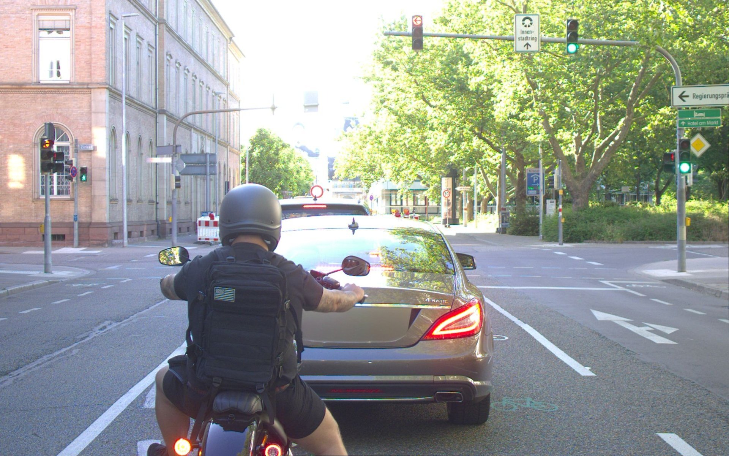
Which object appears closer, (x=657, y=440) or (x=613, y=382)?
(x=657, y=440)

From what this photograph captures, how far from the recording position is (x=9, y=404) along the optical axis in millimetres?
10324

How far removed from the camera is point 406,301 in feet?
26.2

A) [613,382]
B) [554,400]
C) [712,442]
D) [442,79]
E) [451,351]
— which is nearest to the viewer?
[451,351]

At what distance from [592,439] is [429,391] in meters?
1.37

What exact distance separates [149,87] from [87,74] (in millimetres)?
6984

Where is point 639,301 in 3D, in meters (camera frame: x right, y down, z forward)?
(4.71, 1.31, 22.06)

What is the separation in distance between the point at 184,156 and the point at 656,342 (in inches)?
1994

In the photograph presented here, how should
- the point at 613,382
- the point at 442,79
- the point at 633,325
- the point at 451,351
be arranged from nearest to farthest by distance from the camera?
the point at 451,351 < the point at 613,382 < the point at 633,325 < the point at 442,79

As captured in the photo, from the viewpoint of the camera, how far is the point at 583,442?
27.9ft

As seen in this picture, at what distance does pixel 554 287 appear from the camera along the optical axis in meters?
24.8

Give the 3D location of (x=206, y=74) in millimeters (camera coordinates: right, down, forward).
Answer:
(-8602, -8171, 71826)

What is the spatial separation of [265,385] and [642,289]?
21110mm

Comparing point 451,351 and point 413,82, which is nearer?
point 451,351

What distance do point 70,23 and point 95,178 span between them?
19.1 feet

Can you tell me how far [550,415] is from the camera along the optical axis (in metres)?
9.48

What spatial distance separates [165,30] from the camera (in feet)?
196

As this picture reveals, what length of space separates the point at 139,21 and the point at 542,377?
43698 millimetres

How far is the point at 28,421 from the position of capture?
370 inches

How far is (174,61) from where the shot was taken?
199ft

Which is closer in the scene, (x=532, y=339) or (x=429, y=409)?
(x=429, y=409)

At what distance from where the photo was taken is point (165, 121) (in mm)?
59567

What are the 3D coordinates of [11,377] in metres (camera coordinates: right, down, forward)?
(-3.22, 1.41, 11.95)
